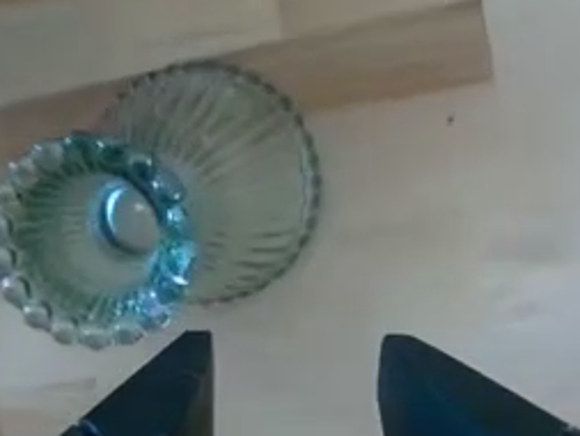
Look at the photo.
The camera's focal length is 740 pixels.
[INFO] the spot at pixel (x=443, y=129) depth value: 0.212 meters
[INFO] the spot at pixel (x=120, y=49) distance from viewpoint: 0.218 meters
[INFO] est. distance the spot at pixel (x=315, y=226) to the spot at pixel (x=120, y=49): 0.078 meters
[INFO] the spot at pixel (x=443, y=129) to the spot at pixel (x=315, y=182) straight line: 0.039 meters
